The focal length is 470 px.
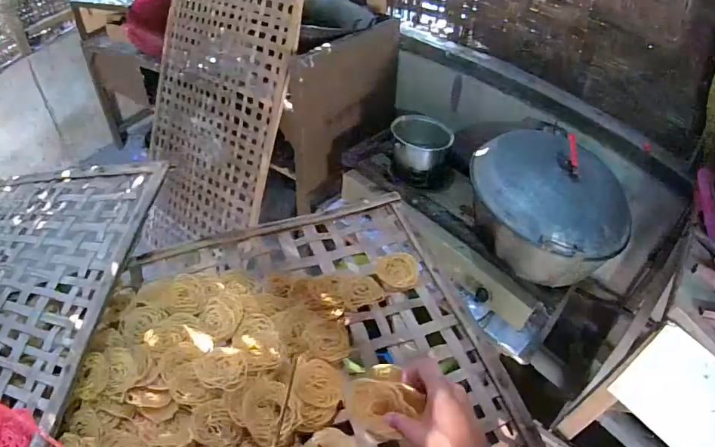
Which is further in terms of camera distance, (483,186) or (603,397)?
(483,186)

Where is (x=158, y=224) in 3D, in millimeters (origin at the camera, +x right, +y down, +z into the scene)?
(-772, -8, 1692)

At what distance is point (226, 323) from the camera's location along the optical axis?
0.606 meters

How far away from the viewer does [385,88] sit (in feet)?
5.252

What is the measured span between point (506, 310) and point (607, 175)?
451 millimetres

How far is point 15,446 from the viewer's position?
0.397m

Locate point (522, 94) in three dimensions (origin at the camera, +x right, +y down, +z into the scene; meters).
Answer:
(0.537, -0.417, 1.378)

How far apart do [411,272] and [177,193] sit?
117.6 centimetres

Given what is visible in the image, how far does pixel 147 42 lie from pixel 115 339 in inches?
56.63

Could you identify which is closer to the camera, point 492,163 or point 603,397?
point 603,397

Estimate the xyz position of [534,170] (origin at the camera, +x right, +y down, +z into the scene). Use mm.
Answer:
(438, -137, 1077)

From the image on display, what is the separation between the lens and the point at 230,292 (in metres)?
0.652

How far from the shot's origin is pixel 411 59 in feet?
5.155

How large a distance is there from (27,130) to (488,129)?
197.3 cm

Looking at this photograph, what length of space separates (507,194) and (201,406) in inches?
31.58

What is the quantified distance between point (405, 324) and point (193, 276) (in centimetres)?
31.9

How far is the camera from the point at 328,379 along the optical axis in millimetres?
561

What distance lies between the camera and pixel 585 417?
95.4 centimetres

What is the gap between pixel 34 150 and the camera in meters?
1.828

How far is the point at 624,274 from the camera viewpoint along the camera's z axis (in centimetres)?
136.7
